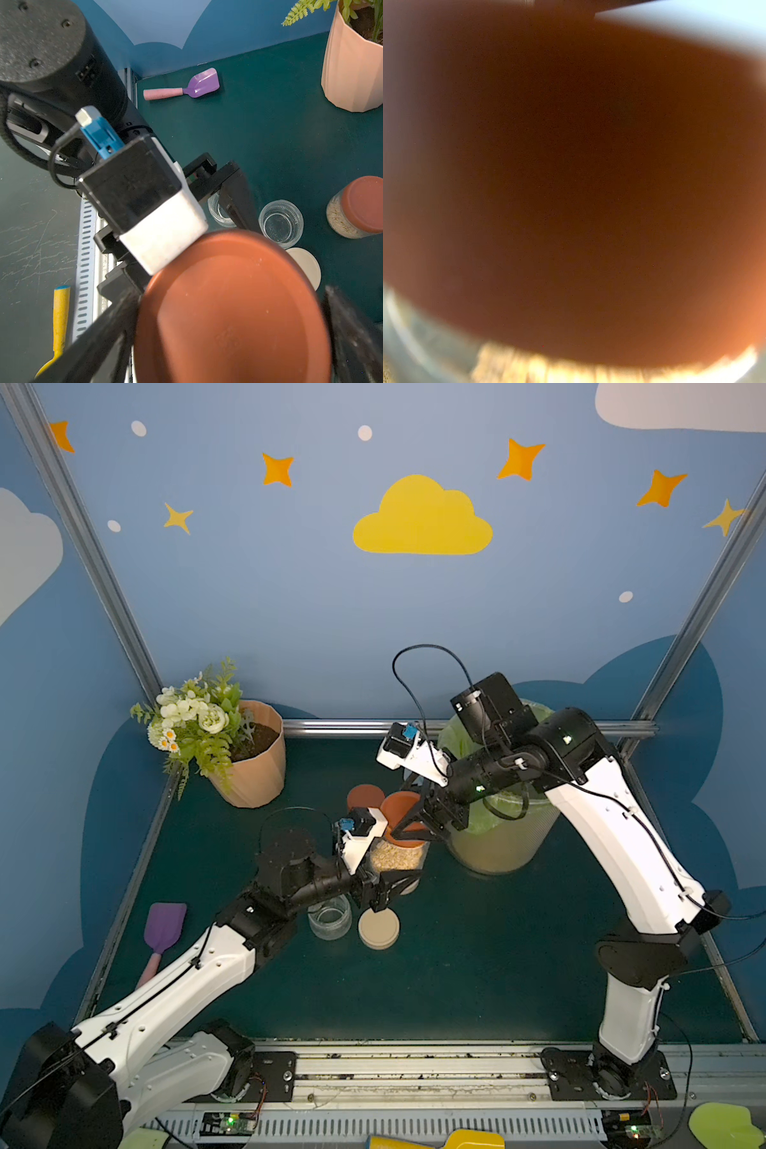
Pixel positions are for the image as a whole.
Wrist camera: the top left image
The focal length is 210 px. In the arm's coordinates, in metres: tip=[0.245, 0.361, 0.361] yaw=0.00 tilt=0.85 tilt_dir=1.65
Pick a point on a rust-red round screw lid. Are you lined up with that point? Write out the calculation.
Rust-red round screw lid: pixel (225, 285)
Where the gripper would land, going straight down: (224, 301)
Offset right in the image: about 0.001 m
Offset up in the image: about 0.007 m
Image right, in the arm's axes = (cos(yaw), sin(yaw)) = (cos(0.00), sin(0.00)) = (1.000, 0.000)
Image up, in the arm's axes = (-sin(yaw), cos(yaw)) = (0.000, 1.000)
Move = offset right * image right + offset up * image up = 0.001 * (1.000, 0.000) + 0.007 * (0.000, 1.000) = (0.001, 0.007) m
New position = tip + move = (0.245, 0.361) + (0.001, 0.007) = (0.246, 0.368) m
Length of the move = sqrt(0.001^2 + 0.007^2) = 0.007 m
Lined up (within 0.02 m)? 0.007 < 0.02, so yes
